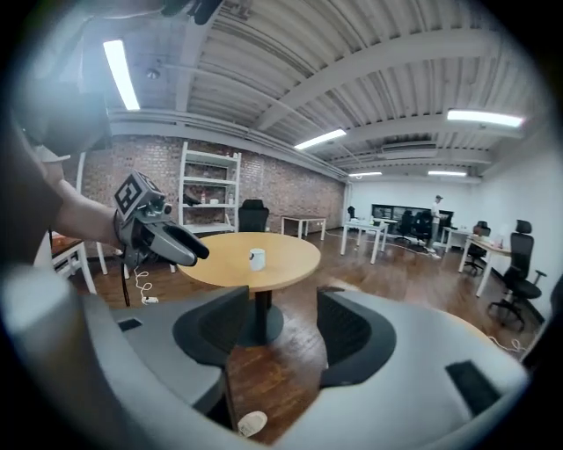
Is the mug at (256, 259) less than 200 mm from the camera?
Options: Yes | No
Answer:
No
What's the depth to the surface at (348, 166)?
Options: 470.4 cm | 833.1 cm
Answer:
470.4 cm
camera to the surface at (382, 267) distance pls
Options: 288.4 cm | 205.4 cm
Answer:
205.4 cm
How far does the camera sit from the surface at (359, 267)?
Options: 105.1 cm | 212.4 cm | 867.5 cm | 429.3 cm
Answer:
212.4 cm
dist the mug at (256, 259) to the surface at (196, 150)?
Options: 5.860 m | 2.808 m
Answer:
2.808 m
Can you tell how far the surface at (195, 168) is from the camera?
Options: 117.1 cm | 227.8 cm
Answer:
227.8 cm
